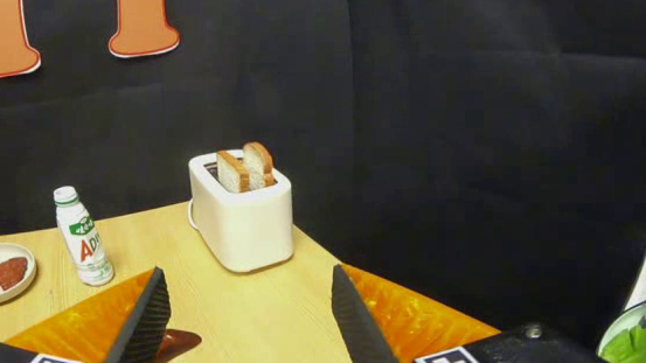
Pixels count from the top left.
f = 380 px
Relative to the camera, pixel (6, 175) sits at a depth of 23.4 inches.
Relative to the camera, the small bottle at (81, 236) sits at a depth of 18.0 inches.
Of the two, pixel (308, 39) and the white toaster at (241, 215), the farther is pixel (308, 39).
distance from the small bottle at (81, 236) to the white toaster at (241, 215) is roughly 9.5 inches
